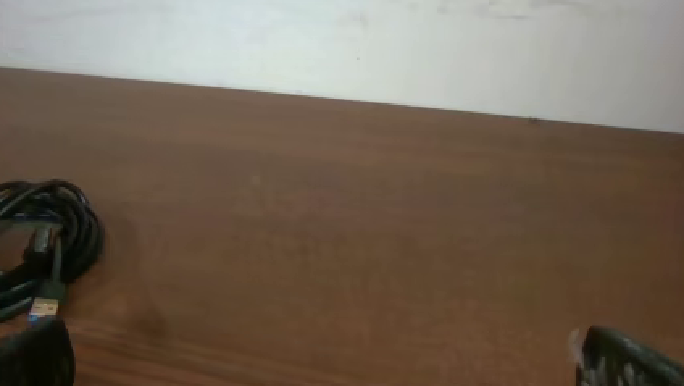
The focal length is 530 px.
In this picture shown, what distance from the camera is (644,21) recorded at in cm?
53.8

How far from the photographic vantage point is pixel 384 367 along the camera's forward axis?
310mm

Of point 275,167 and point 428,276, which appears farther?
point 275,167

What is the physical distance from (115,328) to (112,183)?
0.577ft

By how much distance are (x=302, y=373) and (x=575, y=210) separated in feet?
0.935

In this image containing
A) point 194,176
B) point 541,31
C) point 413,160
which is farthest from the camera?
point 541,31

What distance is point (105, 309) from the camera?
336 mm

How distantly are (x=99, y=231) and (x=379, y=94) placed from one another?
36.5 centimetres

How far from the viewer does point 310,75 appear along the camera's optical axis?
2.056 ft

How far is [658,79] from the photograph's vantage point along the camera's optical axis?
22.34 inches

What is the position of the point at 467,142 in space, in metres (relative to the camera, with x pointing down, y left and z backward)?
(-0.053, -0.132, -0.555)

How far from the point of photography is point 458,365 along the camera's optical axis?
31.4 centimetres

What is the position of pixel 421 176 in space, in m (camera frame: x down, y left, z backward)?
(-0.016, -0.074, -0.493)

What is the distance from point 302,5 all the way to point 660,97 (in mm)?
412

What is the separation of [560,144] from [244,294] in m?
0.382

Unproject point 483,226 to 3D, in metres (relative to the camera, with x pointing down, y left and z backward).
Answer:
(0.027, -0.114, -0.430)

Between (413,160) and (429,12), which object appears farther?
(429,12)

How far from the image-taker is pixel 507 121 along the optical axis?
0.603 meters

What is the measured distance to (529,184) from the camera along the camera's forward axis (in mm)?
487

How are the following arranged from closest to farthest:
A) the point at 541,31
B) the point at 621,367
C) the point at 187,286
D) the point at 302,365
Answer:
the point at 621,367
the point at 302,365
the point at 187,286
the point at 541,31

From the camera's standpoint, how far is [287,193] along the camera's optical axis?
1.504ft

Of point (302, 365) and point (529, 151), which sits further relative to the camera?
point (529, 151)

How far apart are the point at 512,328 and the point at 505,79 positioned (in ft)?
1.125
